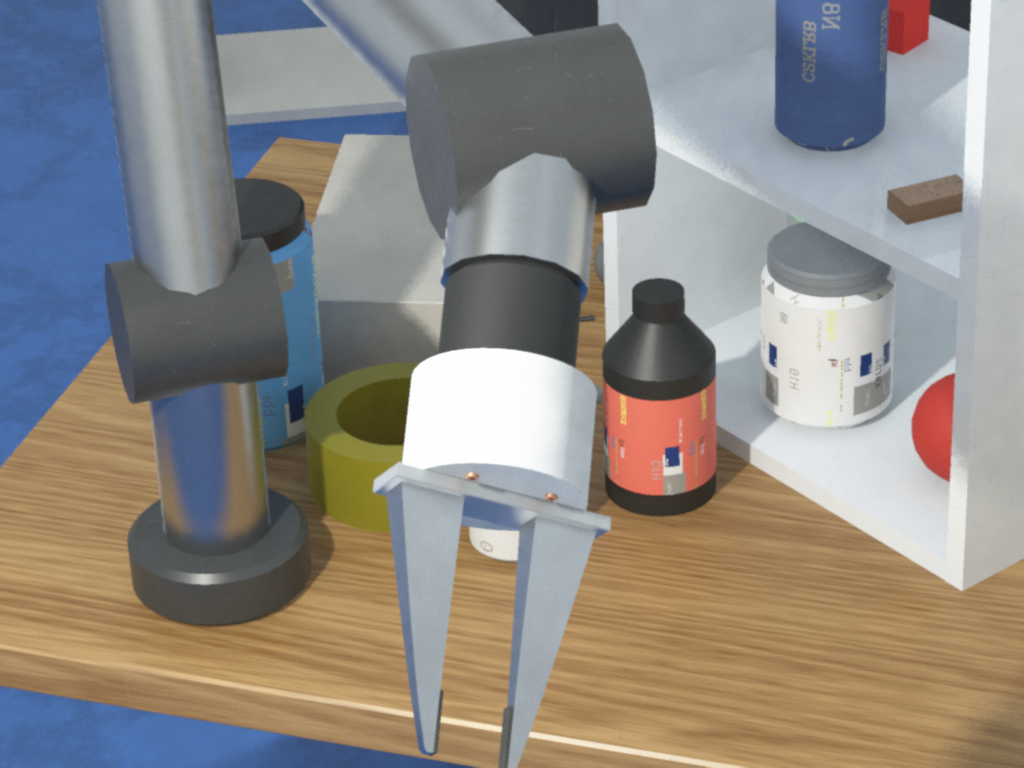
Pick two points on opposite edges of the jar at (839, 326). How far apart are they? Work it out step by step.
Real size ≈ 7.8 cm
Opposite edges: (761, 324), (893, 328)
Apparent size = sqrt((893 - 761)^2 + (328 - 324)^2) = 132 px
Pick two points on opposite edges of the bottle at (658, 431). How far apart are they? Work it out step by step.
Real size ≈ 14.0 cm
Opposite edges: (658, 278), (658, 516)
Apparent size = 516 - 278 = 238 px
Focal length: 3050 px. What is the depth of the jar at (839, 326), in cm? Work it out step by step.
Depth = focal length * real size / apparent size = 3050 * 7.8 / 132 = 180.2 cm
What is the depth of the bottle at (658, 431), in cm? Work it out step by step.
Depth = focal length * real size / apparent size = 3050 * 14.0 / 238 = 179.4 cm
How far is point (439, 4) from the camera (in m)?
1.27
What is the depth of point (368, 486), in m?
1.75
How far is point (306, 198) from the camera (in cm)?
213.3
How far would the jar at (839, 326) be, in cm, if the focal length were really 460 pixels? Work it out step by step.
Depth = focal length * real size / apparent size = 460 * 7.8 / 132 = 27.2 cm
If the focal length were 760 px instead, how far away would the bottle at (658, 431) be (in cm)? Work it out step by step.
Depth = focal length * real size / apparent size = 760 * 14.0 / 238 = 44.7 cm
